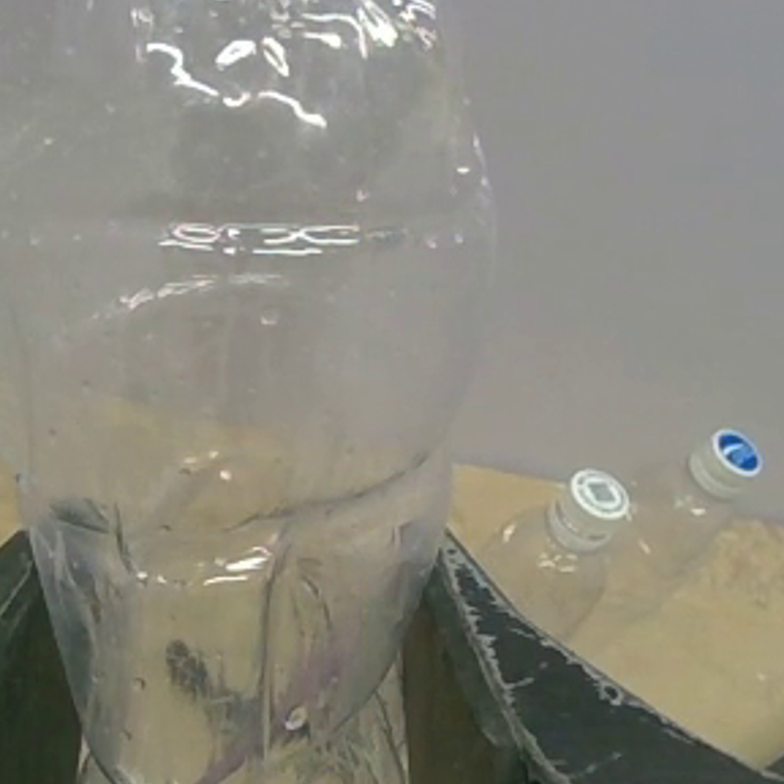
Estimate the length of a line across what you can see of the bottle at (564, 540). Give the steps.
Physical size ≈ 5.1 cm
Opposite edges: (533, 509), (607, 582)
Size in pixels = √((607 - 533)² + (582 - 509)²) = 104 px
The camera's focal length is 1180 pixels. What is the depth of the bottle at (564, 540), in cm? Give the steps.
Distance = focal length · physical size / size in pixels = 1180 · 5.1 / 104 = 57.9 cm
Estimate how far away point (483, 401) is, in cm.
81.5
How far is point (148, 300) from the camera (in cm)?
10.5
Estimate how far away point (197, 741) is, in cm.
12.0
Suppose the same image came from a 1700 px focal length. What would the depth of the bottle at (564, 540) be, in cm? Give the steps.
Distance = focal length · physical size / size in pixels = 1700 · 5.1 / 104 = 83.4 cm
